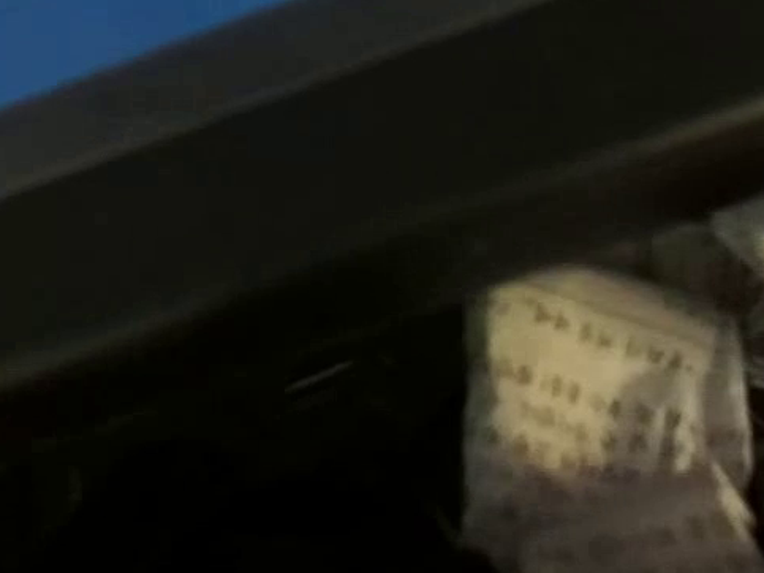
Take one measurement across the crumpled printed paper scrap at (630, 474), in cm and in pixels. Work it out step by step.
Real size ≈ 2.9 cm
Endpoints: (462, 502), (754, 455)
Size in the image = sqrt((754 - 462)^2 + (502 - 455)^2) = 296 px
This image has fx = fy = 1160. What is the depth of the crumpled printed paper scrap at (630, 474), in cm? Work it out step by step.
Depth = focal length * real size / size in the image = 1160 * 2.9 / 296 = 11.4 cm
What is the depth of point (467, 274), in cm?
9.4
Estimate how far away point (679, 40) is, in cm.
8.6
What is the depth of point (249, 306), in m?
0.09
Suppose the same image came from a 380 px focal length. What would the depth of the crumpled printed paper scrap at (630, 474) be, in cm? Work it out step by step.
Depth = focal length * real size / size in the image = 380 * 2.9 / 296 = 3.7 cm
